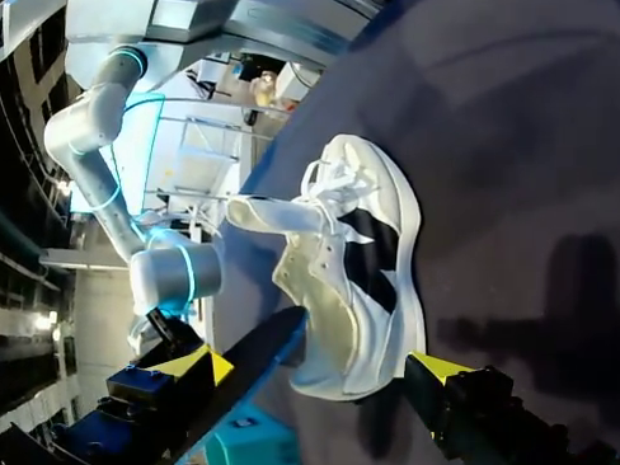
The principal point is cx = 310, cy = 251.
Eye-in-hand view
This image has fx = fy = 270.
- Suppose the camera sits at the origin with axes x right, y down, z forward. Where, in cm, is the shoe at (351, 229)?
= 3.6, -2.3, 23.7
- Compute the position of the white tongue relative to the camera in cm. Axis convention: x right, y down, z forward.
= -2.9, -2.9, 19.8
